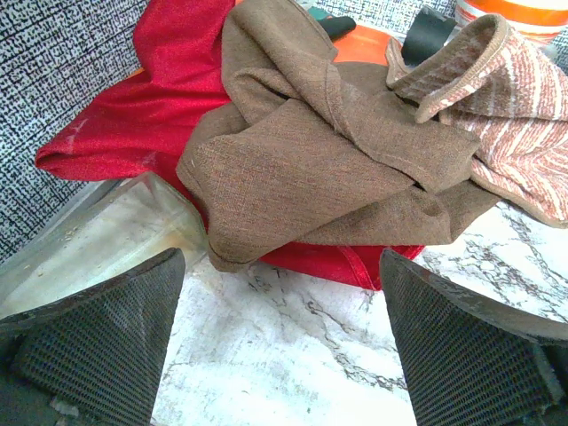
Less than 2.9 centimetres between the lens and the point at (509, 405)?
No.
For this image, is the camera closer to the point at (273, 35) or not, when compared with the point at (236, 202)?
No.
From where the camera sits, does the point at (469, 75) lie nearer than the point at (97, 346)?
No.
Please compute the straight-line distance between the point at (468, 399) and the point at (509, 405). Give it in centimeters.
I get 1.3 centimetres.
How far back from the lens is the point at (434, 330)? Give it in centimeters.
It's 9.4 centimetres away.
